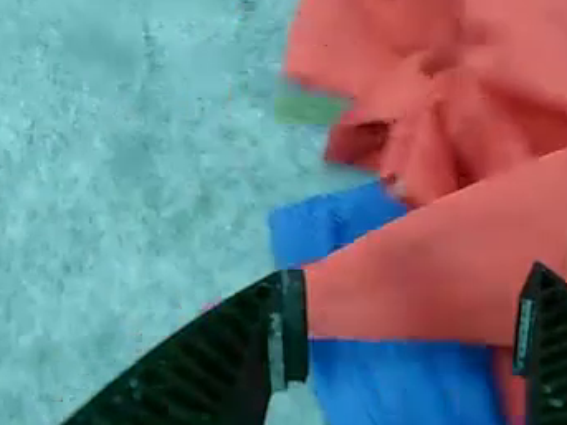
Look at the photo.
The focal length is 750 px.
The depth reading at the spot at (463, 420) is 0.179 m.
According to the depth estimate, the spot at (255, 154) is 0.202 m from the camera.
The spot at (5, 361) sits 0.215 m from the camera.
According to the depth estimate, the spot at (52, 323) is 0.212 m from the camera.
